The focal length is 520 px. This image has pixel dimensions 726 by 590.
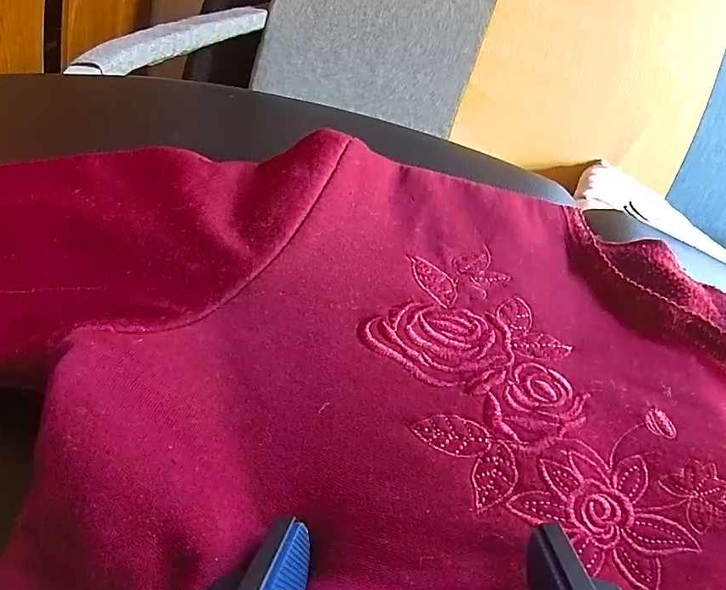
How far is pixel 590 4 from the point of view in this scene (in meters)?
0.693

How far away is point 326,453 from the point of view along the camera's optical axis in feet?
0.410

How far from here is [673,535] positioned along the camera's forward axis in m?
0.118

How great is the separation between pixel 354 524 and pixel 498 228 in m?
0.153

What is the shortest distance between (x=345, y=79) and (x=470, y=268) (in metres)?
0.763

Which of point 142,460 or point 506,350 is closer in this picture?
point 142,460

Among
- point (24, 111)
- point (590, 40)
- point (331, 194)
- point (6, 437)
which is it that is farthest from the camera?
point (590, 40)

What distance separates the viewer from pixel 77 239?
0.175 meters

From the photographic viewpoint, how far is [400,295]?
0.580 feet

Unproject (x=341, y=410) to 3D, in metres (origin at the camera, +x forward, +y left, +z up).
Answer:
(0.136, 0.006, -0.031)

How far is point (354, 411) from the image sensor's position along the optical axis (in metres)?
0.136

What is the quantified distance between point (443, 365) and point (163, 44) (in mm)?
657

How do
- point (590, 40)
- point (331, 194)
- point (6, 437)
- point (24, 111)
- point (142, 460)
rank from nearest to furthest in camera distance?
point (142, 460) < point (6, 437) < point (331, 194) < point (24, 111) < point (590, 40)

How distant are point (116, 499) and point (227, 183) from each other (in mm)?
144

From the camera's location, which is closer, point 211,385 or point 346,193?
point 211,385

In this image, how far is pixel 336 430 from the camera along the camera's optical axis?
130 mm

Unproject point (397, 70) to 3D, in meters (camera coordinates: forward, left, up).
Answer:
(0.831, -0.049, 0.386)

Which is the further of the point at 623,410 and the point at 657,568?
the point at 623,410

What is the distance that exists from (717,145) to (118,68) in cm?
88.9

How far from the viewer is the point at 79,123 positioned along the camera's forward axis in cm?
32.5

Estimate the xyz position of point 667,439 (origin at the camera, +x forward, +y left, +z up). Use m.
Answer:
(0.144, -0.100, -0.044)

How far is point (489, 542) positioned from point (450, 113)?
0.819 m

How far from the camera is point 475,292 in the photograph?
0.187 m
